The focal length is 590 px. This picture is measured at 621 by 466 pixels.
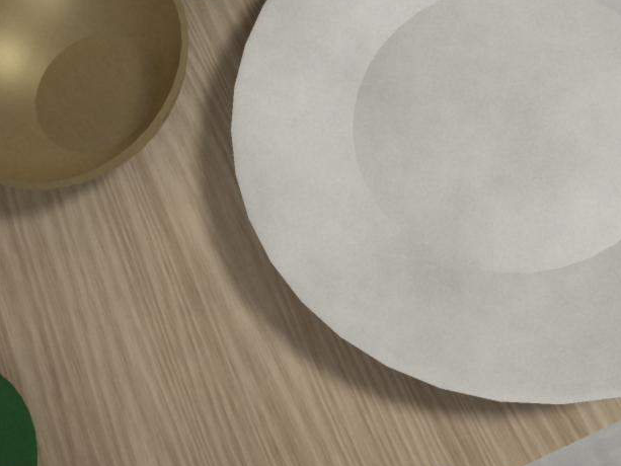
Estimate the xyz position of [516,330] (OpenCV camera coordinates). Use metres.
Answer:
(0.074, 0.035, 0.210)

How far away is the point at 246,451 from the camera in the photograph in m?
0.229

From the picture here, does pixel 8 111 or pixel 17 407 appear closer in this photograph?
pixel 17 407

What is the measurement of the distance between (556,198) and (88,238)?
0.200 metres

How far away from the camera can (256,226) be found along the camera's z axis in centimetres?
22.5

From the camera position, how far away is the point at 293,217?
0.230 m

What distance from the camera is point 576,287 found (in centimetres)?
21.6

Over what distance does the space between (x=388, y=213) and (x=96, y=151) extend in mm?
137

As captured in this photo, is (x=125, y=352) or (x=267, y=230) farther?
(x=125, y=352)

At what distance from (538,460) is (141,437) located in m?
0.154

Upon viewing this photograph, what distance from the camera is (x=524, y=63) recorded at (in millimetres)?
244

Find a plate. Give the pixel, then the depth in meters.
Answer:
(450, 179), 0.237 meters

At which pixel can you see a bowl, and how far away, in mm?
[76, 81], 281 mm

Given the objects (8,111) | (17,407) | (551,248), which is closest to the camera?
(551,248)

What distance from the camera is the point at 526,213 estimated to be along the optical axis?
229 millimetres

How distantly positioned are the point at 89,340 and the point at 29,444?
0.047 metres

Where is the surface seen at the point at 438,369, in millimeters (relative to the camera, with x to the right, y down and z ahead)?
(44, 47, 202)

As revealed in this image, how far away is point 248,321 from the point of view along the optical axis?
24.2 centimetres

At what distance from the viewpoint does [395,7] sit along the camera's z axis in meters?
0.257
